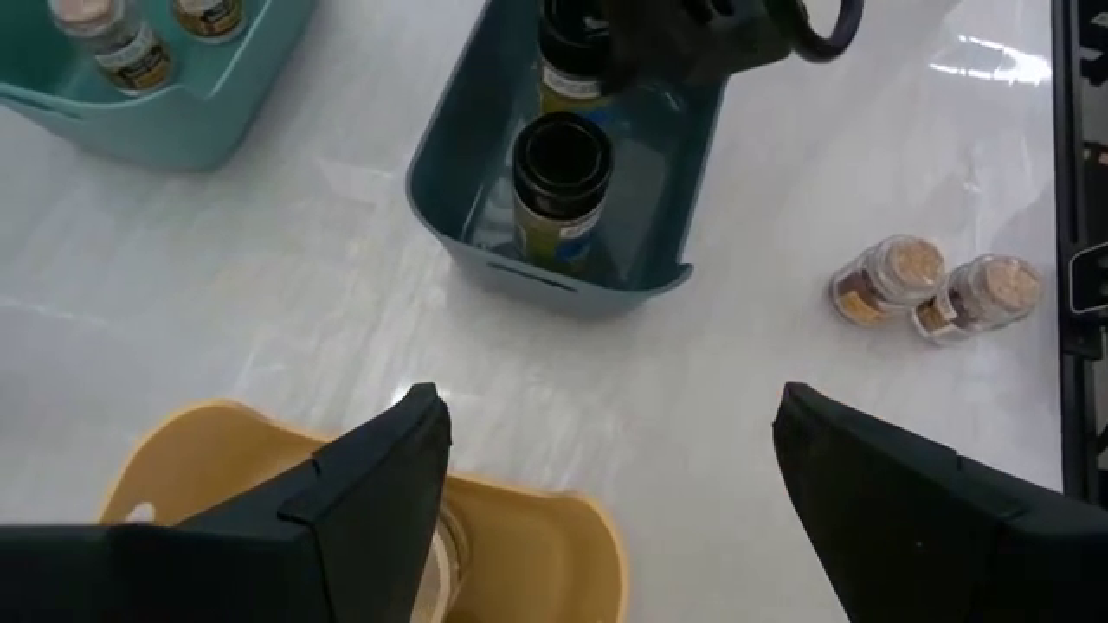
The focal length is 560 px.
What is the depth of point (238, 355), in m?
0.31
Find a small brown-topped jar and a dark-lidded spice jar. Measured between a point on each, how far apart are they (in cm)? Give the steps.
Small brown-topped jar: pixel (887, 282), depth ≈ 31.0 cm
Dark-lidded spice jar: pixel (563, 146), depth ≈ 24.6 cm
Gap in the image plane ≈ 18.9 cm
Depth gap = 31.0 - 24.6 = 6.4 cm
Straight-line distance = √(gap in the image plane² + depth gap²) = √(18.9² + 6.4²) = 20.0 cm
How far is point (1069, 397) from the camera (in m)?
0.34
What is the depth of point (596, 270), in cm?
33.7
